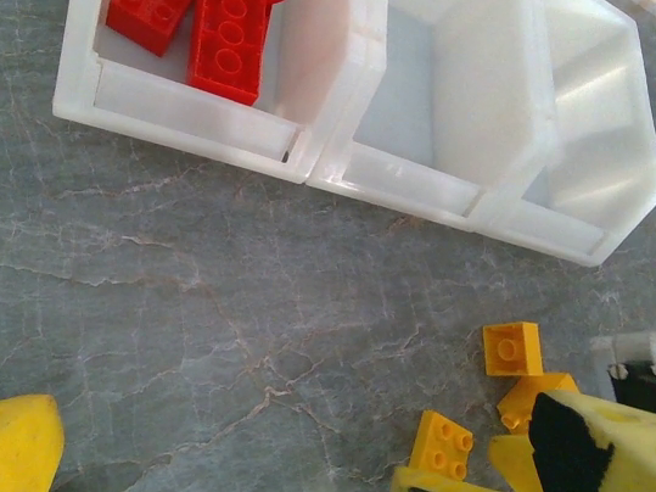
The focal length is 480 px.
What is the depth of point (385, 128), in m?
0.316
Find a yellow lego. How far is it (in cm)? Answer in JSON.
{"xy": [444, 442], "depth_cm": 26.7}
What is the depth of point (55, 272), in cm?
20.8
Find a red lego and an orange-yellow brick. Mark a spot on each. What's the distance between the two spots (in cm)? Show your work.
Red lego: at (231, 14), depth: about 23.4 cm
Orange-yellow brick: at (515, 408), depth: about 29.6 cm
Gap across the image: about 27.5 cm
Depth gap = 29.6 - 23.4 = 6.2 cm
Total distance = sqrt(gap across the image^2 + depth gap^2) = sqrt(27.5^2 + 6.2^2) = 28.2 cm
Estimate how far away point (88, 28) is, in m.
0.182
